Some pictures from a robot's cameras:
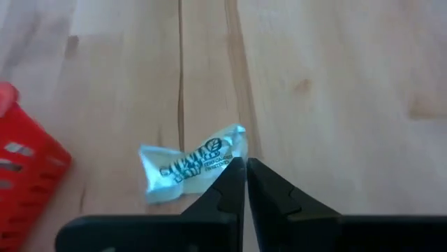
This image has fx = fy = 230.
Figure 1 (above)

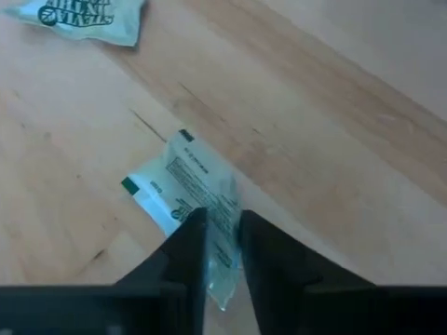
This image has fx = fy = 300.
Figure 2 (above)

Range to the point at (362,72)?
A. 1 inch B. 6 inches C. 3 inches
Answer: B. 6 inches
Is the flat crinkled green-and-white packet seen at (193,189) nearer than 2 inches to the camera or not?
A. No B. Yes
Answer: A. No
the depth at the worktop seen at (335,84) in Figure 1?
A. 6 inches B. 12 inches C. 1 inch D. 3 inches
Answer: A. 6 inches
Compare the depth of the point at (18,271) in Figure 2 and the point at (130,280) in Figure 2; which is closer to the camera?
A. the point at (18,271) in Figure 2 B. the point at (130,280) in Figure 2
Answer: B. the point at (130,280) in Figure 2
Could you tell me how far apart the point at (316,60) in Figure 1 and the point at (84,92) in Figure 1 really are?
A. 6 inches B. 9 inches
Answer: A. 6 inches
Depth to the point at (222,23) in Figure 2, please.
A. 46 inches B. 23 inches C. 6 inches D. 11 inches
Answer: C. 6 inches
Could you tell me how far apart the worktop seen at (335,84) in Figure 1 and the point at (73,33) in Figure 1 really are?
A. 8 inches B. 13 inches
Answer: A. 8 inches
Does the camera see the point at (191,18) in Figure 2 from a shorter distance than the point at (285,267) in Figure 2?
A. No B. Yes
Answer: A. No
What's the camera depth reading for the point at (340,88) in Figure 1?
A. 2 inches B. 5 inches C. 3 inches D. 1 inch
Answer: B. 5 inches
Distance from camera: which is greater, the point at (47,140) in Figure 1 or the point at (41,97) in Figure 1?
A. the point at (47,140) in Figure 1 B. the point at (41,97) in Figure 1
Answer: B. the point at (41,97) in Figure 1
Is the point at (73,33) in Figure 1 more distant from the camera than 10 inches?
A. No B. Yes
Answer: A. No
